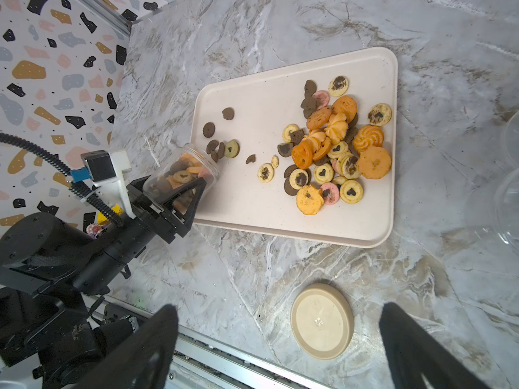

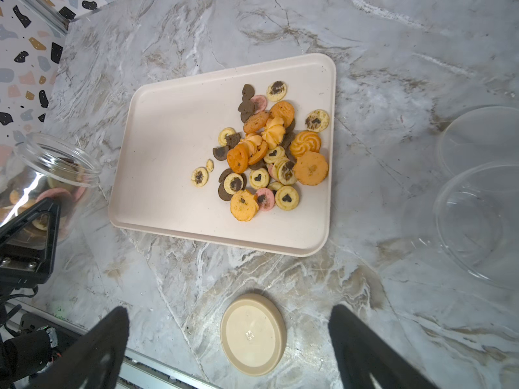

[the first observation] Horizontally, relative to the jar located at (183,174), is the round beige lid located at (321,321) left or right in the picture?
right
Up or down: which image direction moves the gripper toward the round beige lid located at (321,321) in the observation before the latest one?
down
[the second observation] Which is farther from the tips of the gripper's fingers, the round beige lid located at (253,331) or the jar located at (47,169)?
jar
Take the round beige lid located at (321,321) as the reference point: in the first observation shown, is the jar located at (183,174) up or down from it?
up
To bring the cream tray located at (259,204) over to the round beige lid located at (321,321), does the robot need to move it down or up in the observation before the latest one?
down
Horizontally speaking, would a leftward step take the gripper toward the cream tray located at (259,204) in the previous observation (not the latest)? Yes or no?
yes
